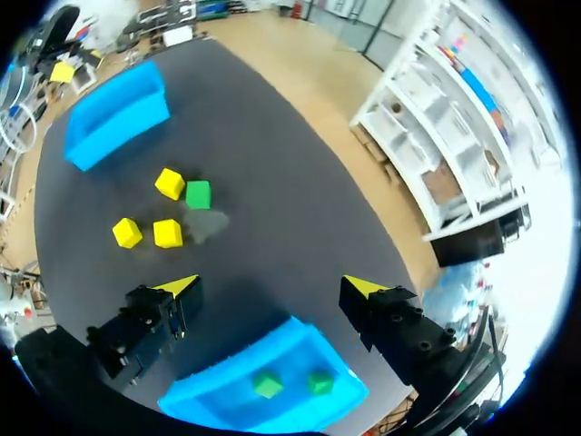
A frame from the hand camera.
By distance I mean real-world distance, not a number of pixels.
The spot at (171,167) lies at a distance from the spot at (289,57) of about 204.6 centimetres.
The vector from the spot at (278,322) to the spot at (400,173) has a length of 135.6 centimetres.
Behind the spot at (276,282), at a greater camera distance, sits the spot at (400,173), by 92.2 centimetres.
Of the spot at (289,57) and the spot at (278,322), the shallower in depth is the spot at (278,322).
